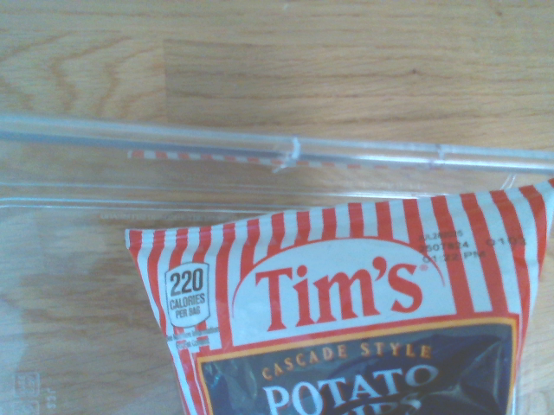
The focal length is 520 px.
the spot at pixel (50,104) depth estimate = 0.186 m
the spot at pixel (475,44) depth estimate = 0.239 m
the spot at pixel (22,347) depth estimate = 0.183 m
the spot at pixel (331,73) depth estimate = 0.218 m
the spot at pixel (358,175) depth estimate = 0.222 m
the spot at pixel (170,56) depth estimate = 0.198 m
